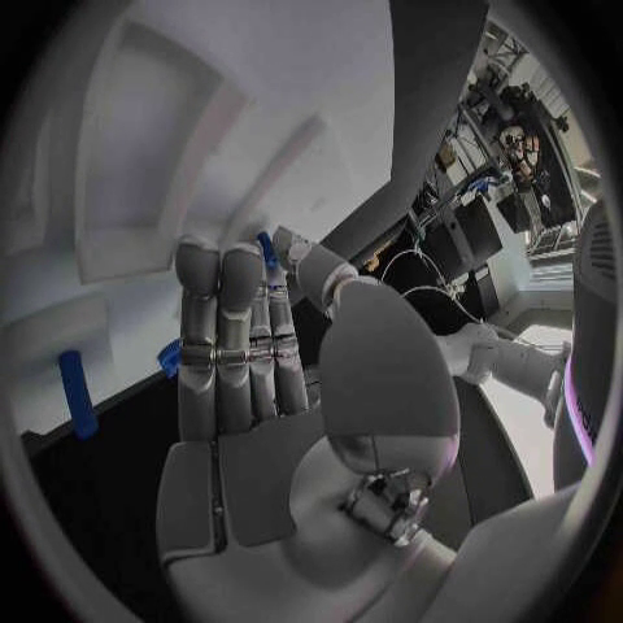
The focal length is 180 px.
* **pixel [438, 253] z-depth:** 95.2 cm
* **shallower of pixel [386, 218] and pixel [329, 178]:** pixel [329, 178]
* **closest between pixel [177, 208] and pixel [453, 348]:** pixel [177, 208]
